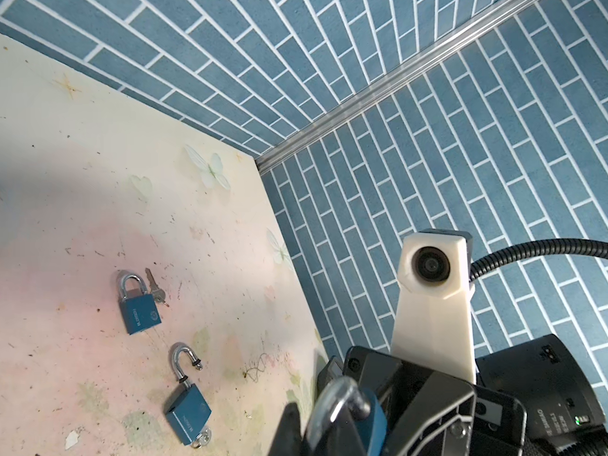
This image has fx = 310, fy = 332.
Tell me how long the padlock at [136, 308] is, end to end. Reply in plain English.
Measured end to end, the padlock at [136, 308] is approximately 2.6 in.

From where this photo was taken, how far away is the padlock at [136, 308]? Reply in plain English.
Relative to the camera, the padlock at [136, 308] sits at a depth of 13.5 in.

Estimate the distance from the camera to the lock at [190, 411]. Reply in plain English.
The camera sees the lock at [190, 411] at a depth of 13.6 in.

